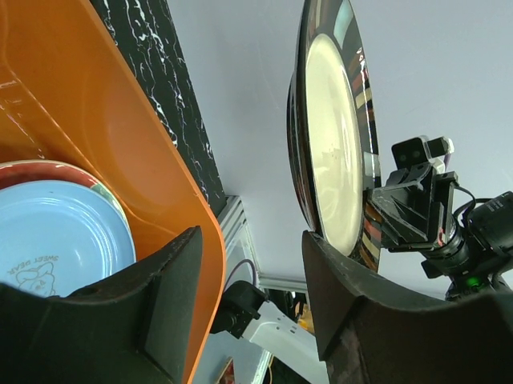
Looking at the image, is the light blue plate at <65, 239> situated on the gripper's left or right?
Left.

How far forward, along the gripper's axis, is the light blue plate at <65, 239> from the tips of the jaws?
Approx. 9.1 cm.

